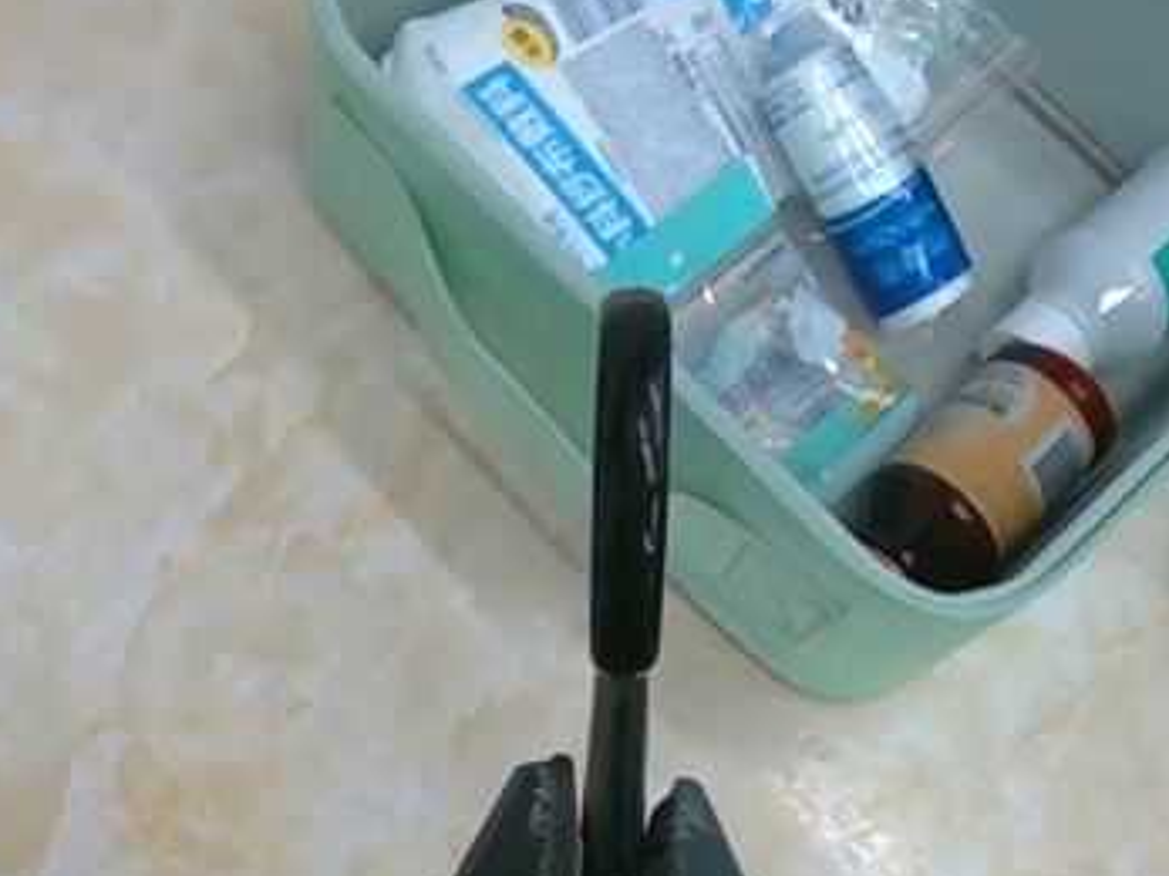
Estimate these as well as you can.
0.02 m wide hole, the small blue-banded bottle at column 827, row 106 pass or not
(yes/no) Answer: No.
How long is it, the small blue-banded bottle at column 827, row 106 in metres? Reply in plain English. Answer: The maximum extent of the small blue-banded bottle at column 827, row 106 is roughly 0.096 m.
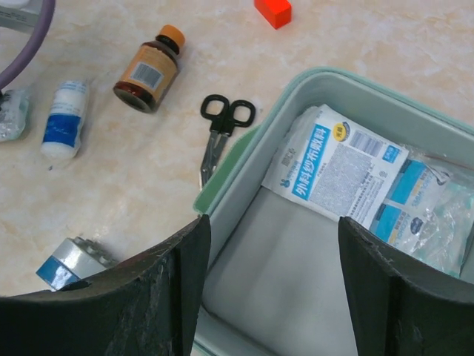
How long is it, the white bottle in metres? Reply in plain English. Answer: The maximum extent of the white bottle is roughly 0.089 m.
